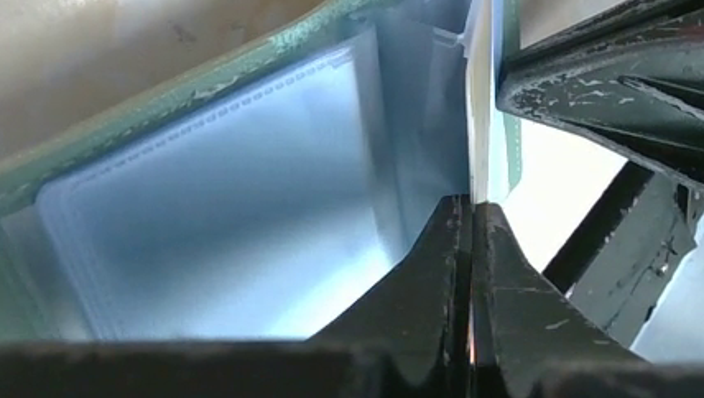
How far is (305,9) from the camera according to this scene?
148 millimetres

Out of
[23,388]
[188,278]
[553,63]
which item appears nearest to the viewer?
[23,388]

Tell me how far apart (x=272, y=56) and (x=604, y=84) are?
10.0 cm

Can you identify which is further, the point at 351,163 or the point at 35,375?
the point at 351,163

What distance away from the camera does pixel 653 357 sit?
48.4cm

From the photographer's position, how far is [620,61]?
179 mm

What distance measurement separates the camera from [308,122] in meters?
0.13

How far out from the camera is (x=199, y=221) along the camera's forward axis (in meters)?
0.12

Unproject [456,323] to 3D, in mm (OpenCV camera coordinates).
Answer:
(13, 15, 89)

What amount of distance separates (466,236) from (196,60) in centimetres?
5.9

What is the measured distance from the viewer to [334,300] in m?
0.15

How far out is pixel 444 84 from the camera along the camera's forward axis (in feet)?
0.47

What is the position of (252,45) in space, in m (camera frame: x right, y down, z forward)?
(-0.019, -0.029, 0.138)

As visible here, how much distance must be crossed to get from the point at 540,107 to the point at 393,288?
0.12m

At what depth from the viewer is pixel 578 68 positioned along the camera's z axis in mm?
184

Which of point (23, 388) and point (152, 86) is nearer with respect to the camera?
point (23, 388)

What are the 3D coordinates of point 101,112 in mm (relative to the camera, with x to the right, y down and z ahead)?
(-41, -15, 126)

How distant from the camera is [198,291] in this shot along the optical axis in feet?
0.41

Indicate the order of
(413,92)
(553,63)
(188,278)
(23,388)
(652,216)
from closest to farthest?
(23,388) → (188,278) → (413,92) → (553,63) → (652,216)

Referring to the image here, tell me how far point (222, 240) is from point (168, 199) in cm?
1.3

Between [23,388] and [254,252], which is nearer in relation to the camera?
[23,388]

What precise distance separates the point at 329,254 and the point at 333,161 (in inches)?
0.78

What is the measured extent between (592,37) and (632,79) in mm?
17
